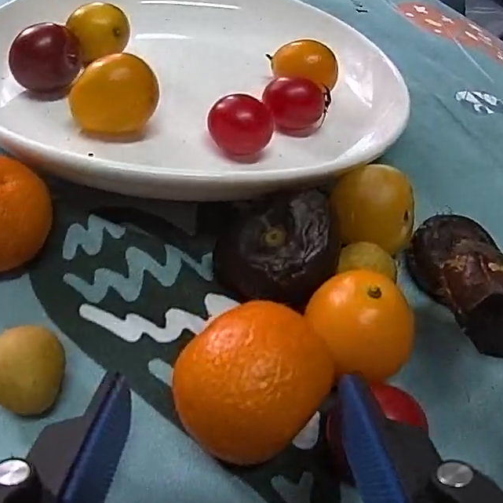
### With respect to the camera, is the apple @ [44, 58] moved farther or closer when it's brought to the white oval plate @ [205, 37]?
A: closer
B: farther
B

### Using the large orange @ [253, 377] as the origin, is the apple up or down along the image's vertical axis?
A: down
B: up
B

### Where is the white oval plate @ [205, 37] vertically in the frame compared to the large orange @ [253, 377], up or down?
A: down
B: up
B

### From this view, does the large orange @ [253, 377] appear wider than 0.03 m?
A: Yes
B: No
A

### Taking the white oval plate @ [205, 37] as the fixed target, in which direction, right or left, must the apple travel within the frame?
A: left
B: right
B

